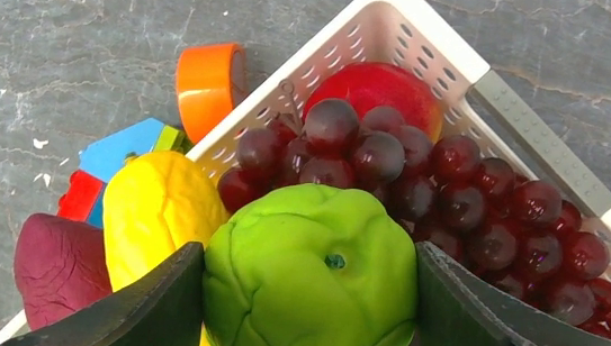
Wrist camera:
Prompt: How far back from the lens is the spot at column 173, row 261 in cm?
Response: 12.5 cm

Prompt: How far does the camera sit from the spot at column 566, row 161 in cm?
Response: 20.8 cm

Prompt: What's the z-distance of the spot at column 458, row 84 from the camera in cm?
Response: 22.9 cm

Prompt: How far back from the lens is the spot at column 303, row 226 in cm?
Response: 12.5 cm

